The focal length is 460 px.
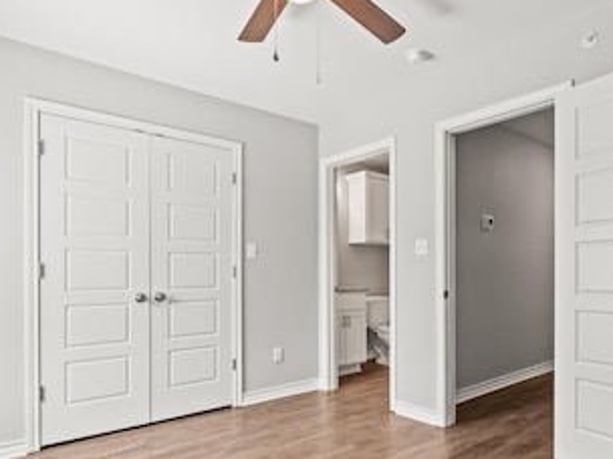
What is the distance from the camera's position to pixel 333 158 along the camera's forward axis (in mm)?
4263

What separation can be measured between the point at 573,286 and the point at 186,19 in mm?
2583

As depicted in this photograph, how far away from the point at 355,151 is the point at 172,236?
1600mm

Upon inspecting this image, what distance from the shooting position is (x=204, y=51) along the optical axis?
326 centimetres

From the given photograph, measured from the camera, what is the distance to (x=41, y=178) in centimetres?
335

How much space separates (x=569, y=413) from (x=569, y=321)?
19.9 inches

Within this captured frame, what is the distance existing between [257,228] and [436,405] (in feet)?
6.85

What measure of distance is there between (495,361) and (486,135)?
6.72ft

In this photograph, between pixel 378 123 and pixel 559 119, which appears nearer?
pixel 559 119

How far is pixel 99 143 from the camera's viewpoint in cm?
355

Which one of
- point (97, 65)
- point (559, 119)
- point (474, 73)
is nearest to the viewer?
point (559, 119)

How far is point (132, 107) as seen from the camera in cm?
371

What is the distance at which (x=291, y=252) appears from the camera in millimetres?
4271

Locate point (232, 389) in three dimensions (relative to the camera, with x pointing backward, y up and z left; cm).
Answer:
(-387, -134, 55)

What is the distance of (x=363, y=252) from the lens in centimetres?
584

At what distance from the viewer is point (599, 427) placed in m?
2.02

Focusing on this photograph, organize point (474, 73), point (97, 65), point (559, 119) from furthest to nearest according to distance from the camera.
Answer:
point (97, 65), point (474, 73), point (559, 119)

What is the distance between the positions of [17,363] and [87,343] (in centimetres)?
38

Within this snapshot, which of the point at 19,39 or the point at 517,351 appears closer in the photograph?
the point at 19,39

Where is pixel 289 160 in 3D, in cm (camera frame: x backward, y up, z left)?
(-433, 59, 8)

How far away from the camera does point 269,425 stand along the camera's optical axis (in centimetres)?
331

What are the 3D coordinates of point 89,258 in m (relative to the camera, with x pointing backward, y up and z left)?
(-3.44, -0.23, 1.37)
